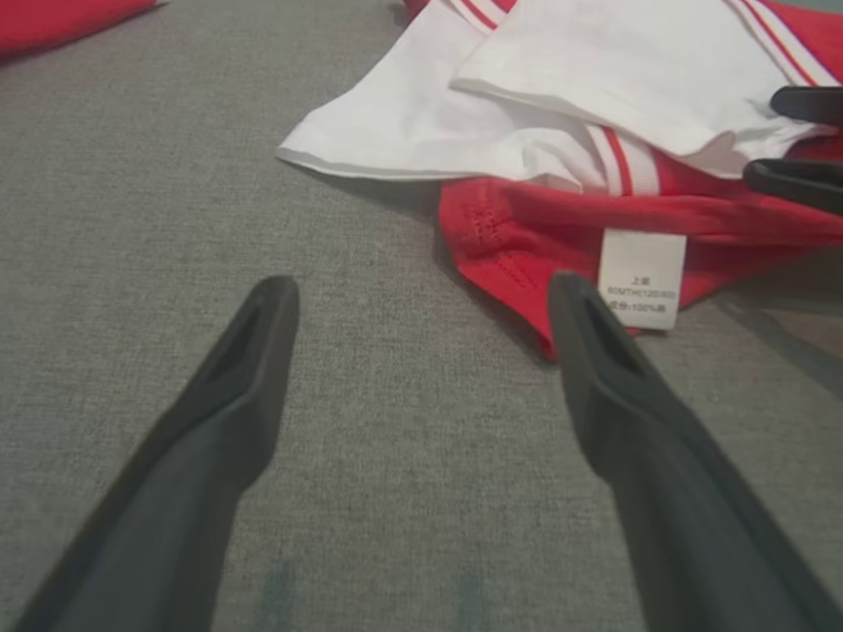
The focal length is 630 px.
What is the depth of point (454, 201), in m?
0.21
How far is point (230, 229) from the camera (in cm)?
22.0
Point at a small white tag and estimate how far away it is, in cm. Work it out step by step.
Location: (641, 259)
Edge pixels: (598, 274), (680, 284)
Apparent span = √((680 − 598)² + (284 − 274)²) = 83 px
True span ≈ 2.6 cm
Distance = focal length × true span / apparent span = 630 × 2.6 / 83 = 19.7 cm
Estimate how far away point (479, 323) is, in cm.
20.2
